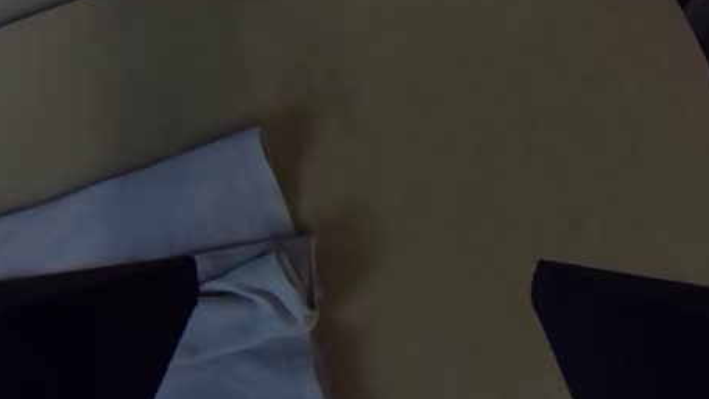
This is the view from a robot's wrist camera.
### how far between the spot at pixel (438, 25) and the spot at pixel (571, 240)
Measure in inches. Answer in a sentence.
Going straight from the spot at pixel (438, 25) to the spot at pixel (571, 240) covers 6.3 in.

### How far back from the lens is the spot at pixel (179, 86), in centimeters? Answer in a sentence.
In camera coordinates, the spot at pixel (179, 86) has a depth of 33.1 cm.

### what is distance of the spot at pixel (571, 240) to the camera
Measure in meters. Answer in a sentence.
The distance from the camera to the spot at pixel (571, 240) is 0.292 m.

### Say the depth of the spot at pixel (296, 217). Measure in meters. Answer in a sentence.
In camera coordinates, the spot at pixel (296, 217) has a depth of 0.305 m.

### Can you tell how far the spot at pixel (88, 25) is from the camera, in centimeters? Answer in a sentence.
From the viewpoint of this photo, the spot at pixel (88, 25) is 35.0 cm away.

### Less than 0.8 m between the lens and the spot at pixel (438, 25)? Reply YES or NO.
YES

